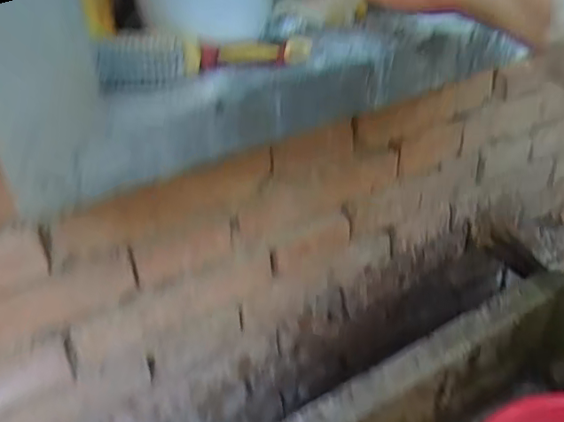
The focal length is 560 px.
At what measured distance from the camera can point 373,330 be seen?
885 millimetres

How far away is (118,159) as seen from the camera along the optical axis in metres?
0.38

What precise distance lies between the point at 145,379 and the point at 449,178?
1.612ft

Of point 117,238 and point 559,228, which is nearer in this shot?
point 117,238

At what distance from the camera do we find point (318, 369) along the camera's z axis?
83.0 cm

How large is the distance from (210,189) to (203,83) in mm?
172

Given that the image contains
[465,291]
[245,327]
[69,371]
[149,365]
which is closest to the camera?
[69,371]

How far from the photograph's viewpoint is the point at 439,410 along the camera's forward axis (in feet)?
2.71

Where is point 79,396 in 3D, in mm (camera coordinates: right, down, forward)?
(-214, 197, 597)

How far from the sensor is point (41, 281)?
52.8 cm

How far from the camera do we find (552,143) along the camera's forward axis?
91.7cm

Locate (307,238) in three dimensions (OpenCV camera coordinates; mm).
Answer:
(32, 34, 709)

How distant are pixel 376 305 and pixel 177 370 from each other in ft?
1.05

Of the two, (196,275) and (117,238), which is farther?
(196,275)

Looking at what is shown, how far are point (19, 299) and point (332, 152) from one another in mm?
357

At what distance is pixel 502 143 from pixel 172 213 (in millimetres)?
513

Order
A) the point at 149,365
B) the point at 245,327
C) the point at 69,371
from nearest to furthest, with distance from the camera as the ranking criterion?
the point at 69,371
the point at 149,365
the point at 245,327

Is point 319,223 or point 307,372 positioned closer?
point 319,223

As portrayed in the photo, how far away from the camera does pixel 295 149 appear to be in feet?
2.01

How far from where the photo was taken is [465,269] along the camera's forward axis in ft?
3.12

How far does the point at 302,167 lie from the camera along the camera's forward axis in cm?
64.0

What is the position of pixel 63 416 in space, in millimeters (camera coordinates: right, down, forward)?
(-230, 216, 595)

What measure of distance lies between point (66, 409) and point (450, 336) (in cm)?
49.8
